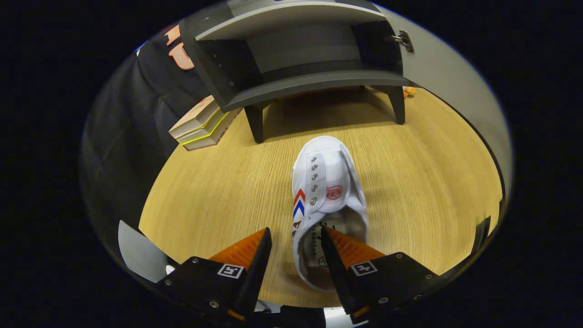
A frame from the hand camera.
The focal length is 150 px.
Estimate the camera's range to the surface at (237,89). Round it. 23 centimeters.
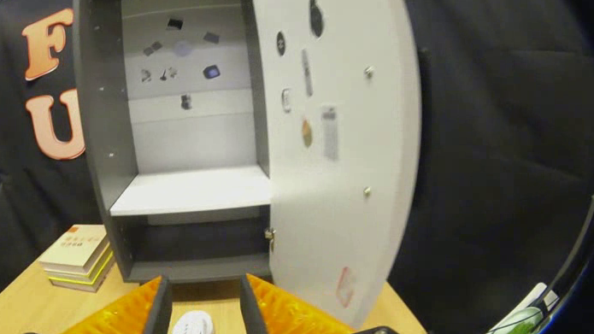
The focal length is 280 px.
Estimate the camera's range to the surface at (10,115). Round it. 59 centimeters.
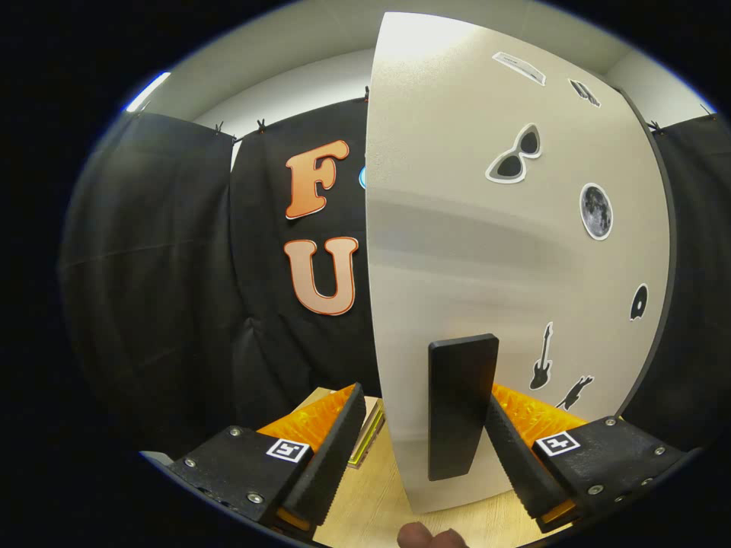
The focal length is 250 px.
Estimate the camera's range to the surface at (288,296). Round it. 83 centimeters.
